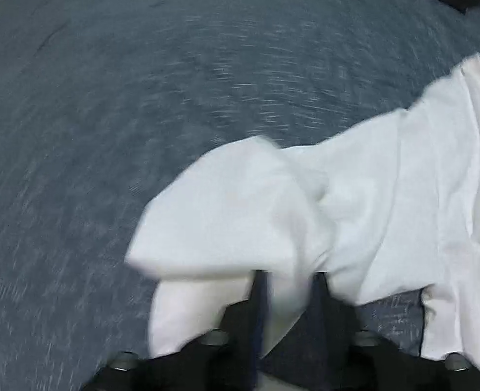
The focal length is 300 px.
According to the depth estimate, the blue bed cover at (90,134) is 24 centimeters from the camera.
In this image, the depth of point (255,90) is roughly 26 centimeters.
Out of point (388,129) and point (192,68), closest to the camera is point (388,129).
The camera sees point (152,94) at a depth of 26 centimeters.
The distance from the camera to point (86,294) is 18 centimeters.
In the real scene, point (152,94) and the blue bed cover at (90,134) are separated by 7 centimeters, point to point.
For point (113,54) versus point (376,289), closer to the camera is point (376,289).
